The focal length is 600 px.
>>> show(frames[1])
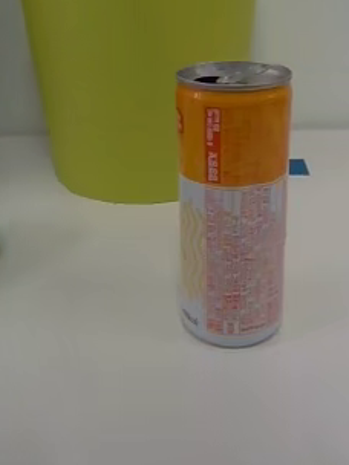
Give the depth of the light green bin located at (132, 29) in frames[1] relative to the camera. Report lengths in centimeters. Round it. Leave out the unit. 39
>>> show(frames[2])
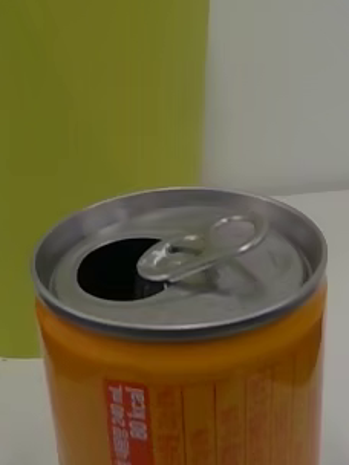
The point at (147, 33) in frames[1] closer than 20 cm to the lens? No.
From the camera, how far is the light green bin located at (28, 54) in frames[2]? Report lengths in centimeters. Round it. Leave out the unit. 22
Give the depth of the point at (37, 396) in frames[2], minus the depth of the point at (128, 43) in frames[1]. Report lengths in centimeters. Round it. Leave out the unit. -12
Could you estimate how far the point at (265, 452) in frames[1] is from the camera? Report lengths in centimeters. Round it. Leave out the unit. 25
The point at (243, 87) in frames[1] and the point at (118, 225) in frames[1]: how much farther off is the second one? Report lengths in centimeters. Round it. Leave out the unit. 19
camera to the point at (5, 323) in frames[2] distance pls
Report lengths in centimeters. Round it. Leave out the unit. 29
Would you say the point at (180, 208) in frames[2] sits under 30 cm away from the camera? Yes.
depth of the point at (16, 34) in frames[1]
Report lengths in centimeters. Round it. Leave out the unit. 57
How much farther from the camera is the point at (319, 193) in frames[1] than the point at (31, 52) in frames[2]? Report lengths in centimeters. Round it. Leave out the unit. 25
